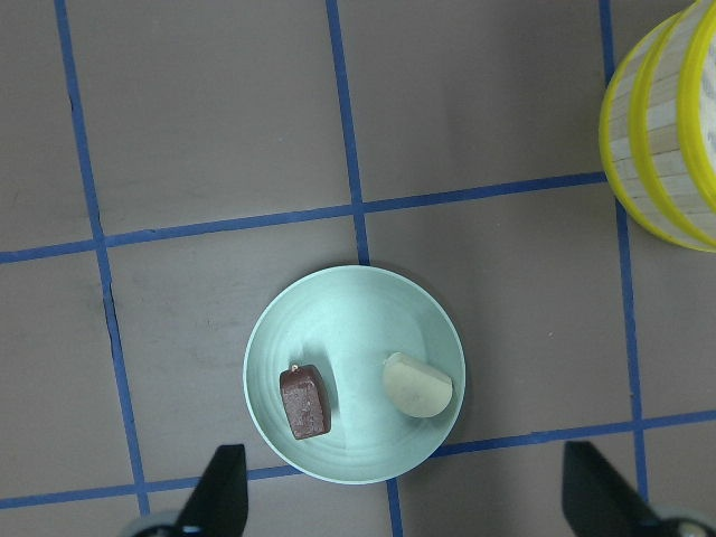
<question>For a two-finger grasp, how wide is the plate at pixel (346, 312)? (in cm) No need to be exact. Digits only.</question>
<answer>20</answer>
